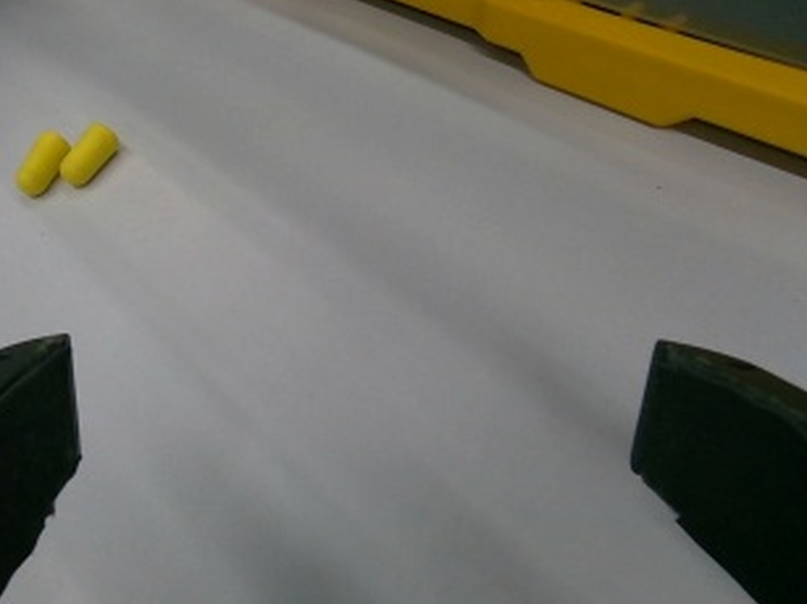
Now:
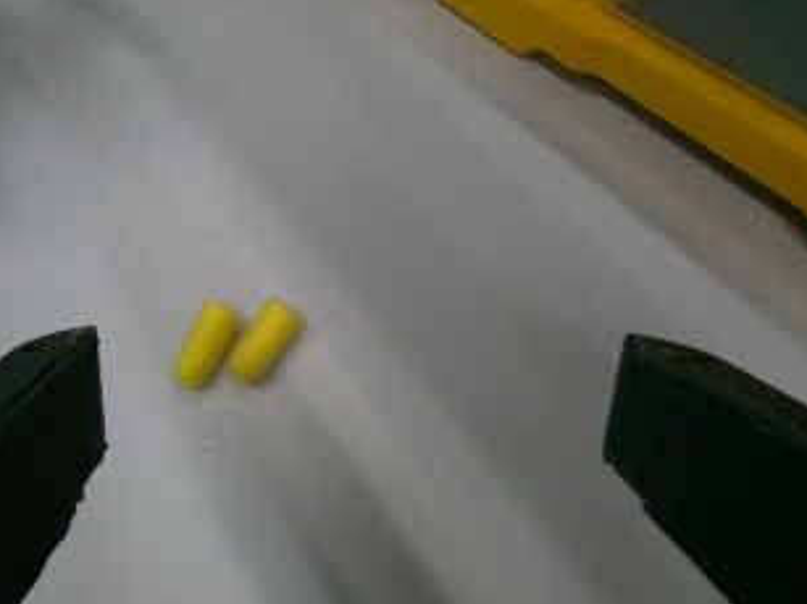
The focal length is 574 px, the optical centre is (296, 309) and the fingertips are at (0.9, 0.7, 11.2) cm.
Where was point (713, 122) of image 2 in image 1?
out of view
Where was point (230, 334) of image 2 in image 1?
[62, 151]
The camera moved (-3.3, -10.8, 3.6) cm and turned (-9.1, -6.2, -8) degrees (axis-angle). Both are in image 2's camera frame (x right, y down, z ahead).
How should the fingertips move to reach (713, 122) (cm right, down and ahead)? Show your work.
In image 1: out of view, so can't triangulate
Depth ≈ 17.1 cm
Right of the camera ≈ 12.6 cm
Down from the camera ≈ -5.7 cm
Offset = (right, down, depth) - fingertips = (12.6, -5.7, 17.1) - (0.9, 0.7, 11.2) = (11.7, -6.4, 5.9) cm
Between the fingers? no
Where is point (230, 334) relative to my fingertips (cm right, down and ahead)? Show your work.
In image 1: (62, 151)
Lens distortion: small
Corrected for the turn = (62, 151) rotated by (9.1, 6.2, 8) degrees = (150, 27)
Disparity in y = 27 - 334 = -307 px
Pixels from centre = 27 - 309 = -282 px
Depth = (focal length × move down - pixels from centre × move ahead) / disparity = (574 × (-10.8) - (-282) × 3.6) / (-307) = (-6199.2 - (-1015.2)) / (-307) = -5184 / (-307) = 16.9 cm
Right of the camera = (x - centre x) × depth / focal length = (230 - 296) × 16.9 / 574 = -1.9 cm
Down from the camera = (y - centre y) × depth / focal length = (334 - 309) × 16.9 / 574 = 0.7 cm
Offset = (right, down, depth) - fingertips = (-1.9, 0.7, 16.9) - (0.9, 0.7, 11.2) = (-2.8, 0.0, 5.7) cm
Between the fingers? no
